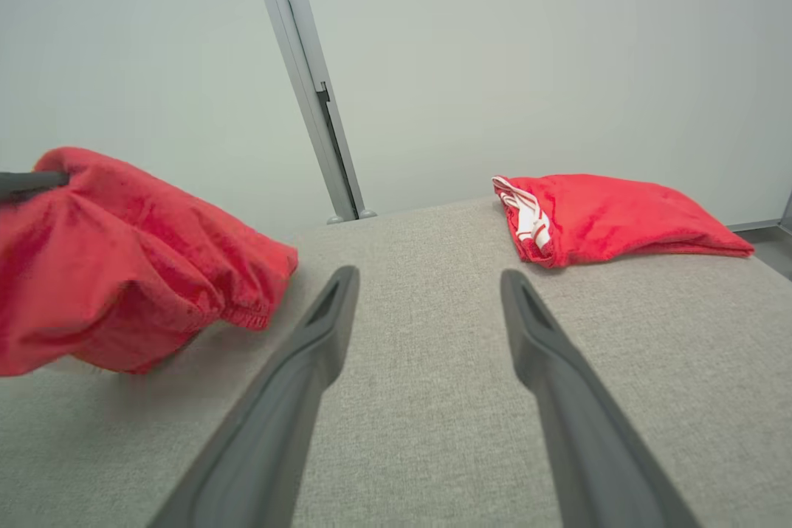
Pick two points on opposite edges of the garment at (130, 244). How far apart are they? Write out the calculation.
True span: about 14.1 cm
Opposite edges: (130, 164), (130, 373)
Apparent span = 373 - 164 = 209 px
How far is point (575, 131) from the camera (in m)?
0.688
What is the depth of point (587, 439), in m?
0.061
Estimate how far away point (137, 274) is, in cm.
19.3
